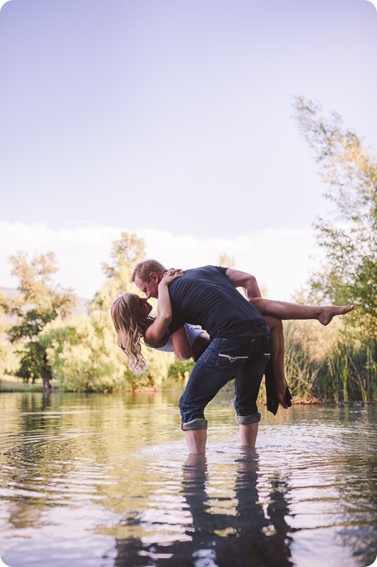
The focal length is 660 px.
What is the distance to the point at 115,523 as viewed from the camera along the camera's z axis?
2.32 metres

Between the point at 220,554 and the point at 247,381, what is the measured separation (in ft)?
7.18

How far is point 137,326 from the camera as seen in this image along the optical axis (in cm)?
404

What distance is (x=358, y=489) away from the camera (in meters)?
2.91

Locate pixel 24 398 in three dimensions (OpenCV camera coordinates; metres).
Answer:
(-4.19, 2.93, 16.78)

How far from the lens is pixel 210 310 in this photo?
3730 millimetres

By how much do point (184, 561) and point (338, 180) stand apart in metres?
9.57

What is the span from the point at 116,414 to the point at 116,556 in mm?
7302

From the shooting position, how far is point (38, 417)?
854 cm

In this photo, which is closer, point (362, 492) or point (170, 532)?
point (170, 532)

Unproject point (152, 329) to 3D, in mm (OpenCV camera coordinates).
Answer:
(-206, 265, 3795)

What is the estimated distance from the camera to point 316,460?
152 inches

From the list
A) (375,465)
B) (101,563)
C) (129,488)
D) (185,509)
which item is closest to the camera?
(101,563)

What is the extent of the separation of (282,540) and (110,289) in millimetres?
20450

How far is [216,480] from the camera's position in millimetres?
3178

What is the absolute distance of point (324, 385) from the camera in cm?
1055

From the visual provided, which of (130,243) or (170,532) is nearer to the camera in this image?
(170,532)

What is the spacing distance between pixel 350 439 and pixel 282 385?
42.2 inches

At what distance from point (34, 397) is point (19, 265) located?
13966 millimetres

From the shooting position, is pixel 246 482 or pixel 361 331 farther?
pixel 361 331

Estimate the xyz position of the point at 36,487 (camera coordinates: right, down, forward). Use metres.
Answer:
(-0.73, 0.97, 3.13)

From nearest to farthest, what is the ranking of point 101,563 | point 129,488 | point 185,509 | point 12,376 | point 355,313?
point 101,563 → point 185,509 → point 129,488 → point 355,313 → point 12,376

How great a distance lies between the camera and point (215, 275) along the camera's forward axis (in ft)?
12.8
